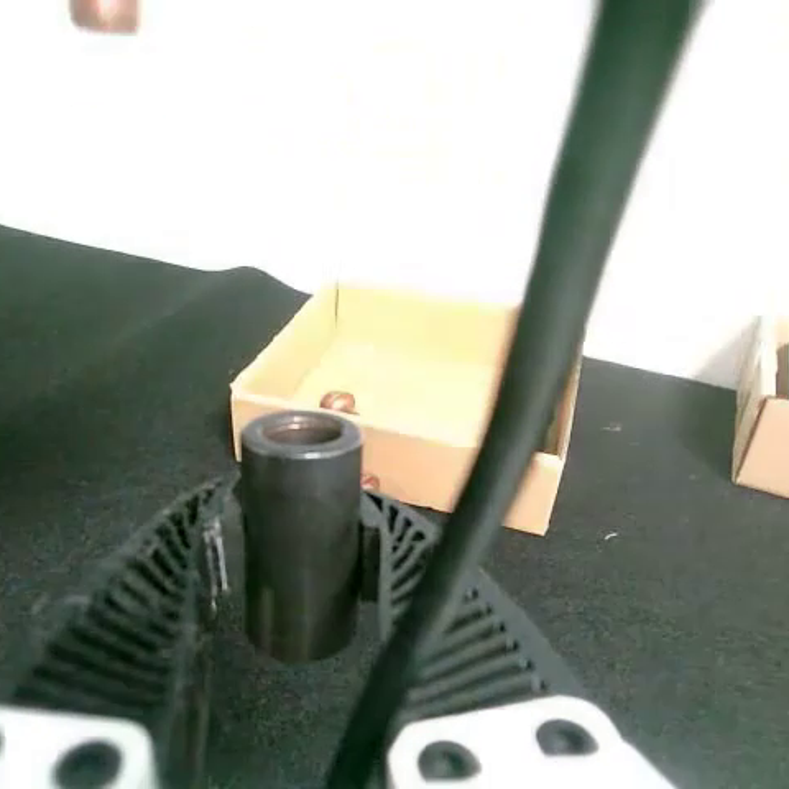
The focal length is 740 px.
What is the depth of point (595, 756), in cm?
7.5
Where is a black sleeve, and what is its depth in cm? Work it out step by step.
Pixel: (299, 526)
Opposite edges: (244, 536), (361, 538)
Apparent size = √((361 − 244)² + (538 − 536)²) = 117 px
Actual size ≈ 1.8 cm
Distance = focal length × actual size / apparent size = 740 × 1.8 / 117 = 11.4 cm
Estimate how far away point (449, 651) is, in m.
0.089
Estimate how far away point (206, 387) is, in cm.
41.3
